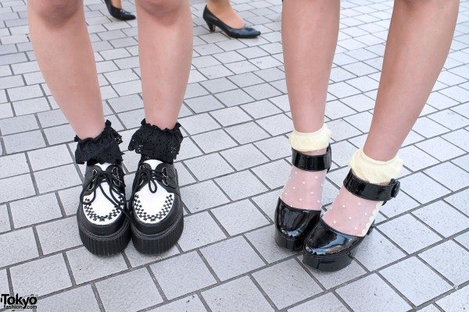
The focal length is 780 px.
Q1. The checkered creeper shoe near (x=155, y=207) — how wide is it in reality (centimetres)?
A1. Just about 10.1 centimetres.

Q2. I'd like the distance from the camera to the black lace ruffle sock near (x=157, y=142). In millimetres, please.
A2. It's 1577 millimetres away.

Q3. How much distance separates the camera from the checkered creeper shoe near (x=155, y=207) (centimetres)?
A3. The checkered creeper shoe near (x=155, y=207) sits about 153.1 centimetres away.

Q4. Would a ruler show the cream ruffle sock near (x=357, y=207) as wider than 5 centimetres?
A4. Yes.

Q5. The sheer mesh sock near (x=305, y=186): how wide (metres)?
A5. That'd be about 0.074 metres.

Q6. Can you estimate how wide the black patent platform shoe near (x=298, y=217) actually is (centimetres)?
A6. roughly 8.6 centimetres

